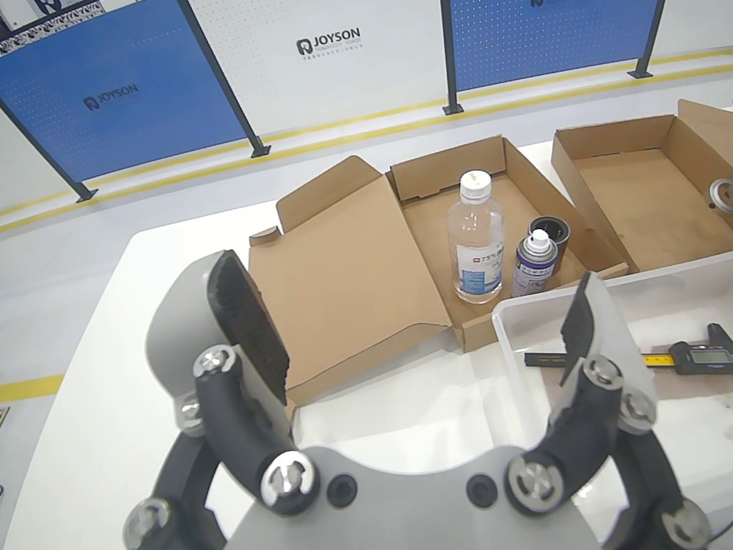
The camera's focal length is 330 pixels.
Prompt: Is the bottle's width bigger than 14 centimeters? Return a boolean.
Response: false

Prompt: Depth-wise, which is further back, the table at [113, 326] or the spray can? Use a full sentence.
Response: Ranking the table and the spray can by depth, the farther comes out as the table.

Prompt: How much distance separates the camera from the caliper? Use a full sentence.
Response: The caliper is at a depth of 34.5 centimeters.

